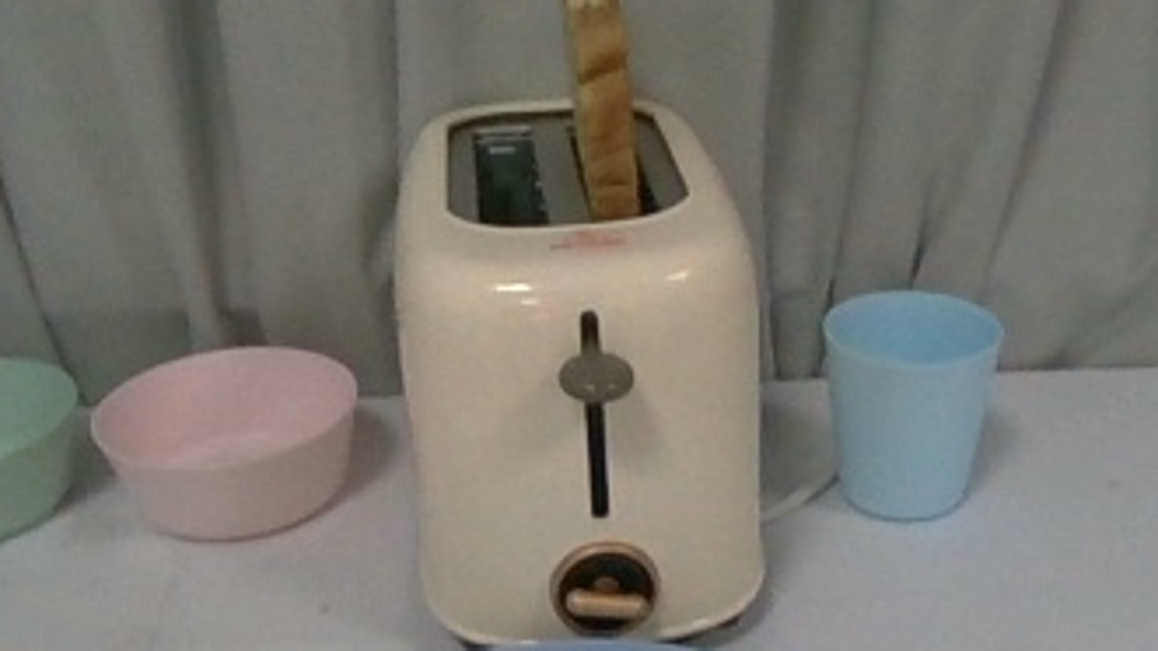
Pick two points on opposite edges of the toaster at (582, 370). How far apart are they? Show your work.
Real span: about 12.3 cm
Edge pixels: (405, 375), (758, 367)
Apparent span = sqrt((758 - 405)^2 + (375 - 367)^2) = 353 px
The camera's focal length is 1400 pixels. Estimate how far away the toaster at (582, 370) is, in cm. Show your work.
Depth = focal length * real span / apparent span = 1400 * 12.3 / 353 = 48.8 cm
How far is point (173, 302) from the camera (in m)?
0.694
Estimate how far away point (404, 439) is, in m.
0.692
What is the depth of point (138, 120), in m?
0.622
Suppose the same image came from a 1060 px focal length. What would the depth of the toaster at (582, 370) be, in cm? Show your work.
Depth = focal length * real span / apparent span = 1060 * 12.3 / 353 = 36.9 cm
